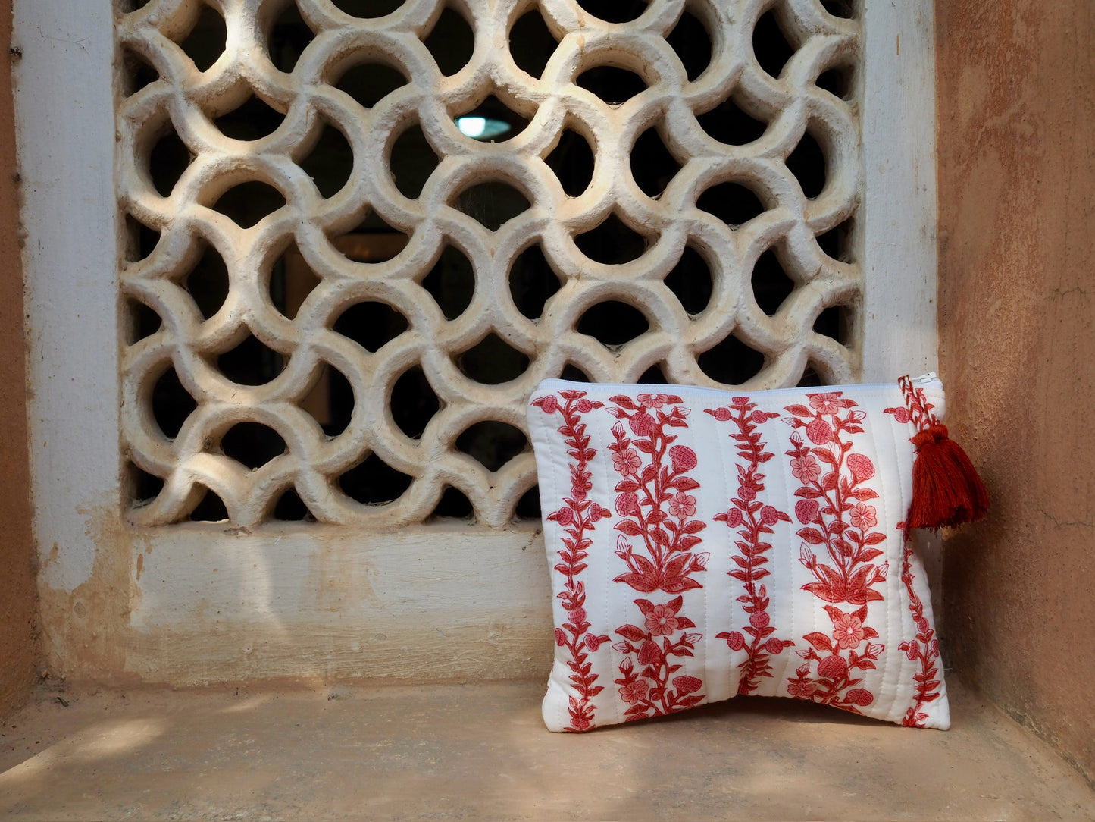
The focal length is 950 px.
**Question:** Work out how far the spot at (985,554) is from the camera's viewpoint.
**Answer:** 60cm

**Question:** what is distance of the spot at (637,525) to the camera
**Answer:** 57cm

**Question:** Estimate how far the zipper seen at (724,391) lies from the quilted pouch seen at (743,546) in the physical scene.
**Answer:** 10cm

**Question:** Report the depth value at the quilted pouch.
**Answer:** 56cm

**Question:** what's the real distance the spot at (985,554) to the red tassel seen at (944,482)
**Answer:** 8cm

